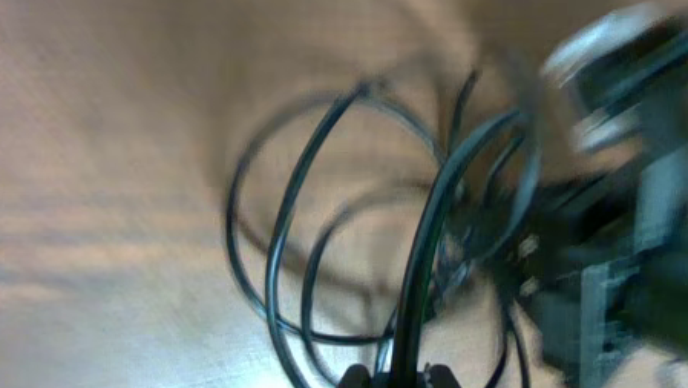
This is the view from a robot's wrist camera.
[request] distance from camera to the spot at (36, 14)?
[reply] It's 23.3 cm away.
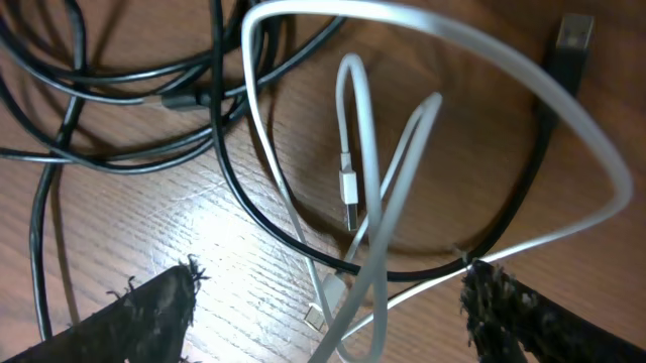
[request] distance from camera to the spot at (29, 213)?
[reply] It's 16.5 cm away.
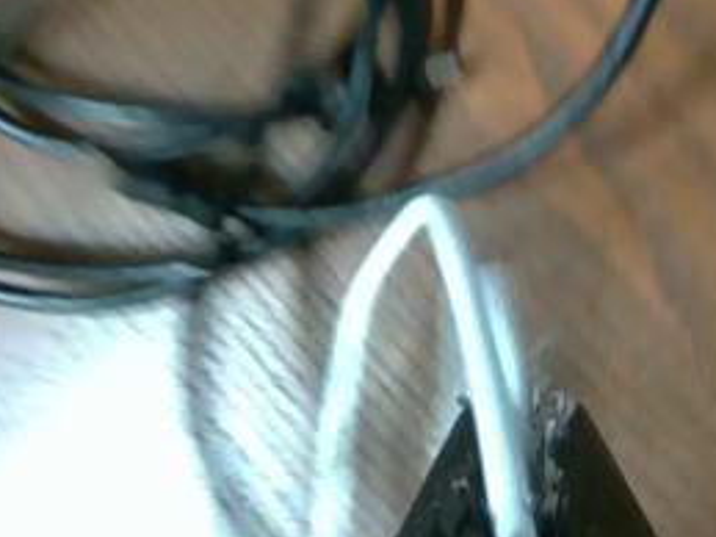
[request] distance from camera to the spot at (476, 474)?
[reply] It's 8.7 cm away.
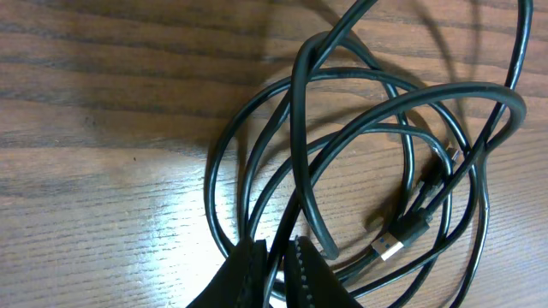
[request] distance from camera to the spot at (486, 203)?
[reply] It's 18.4 cm away.
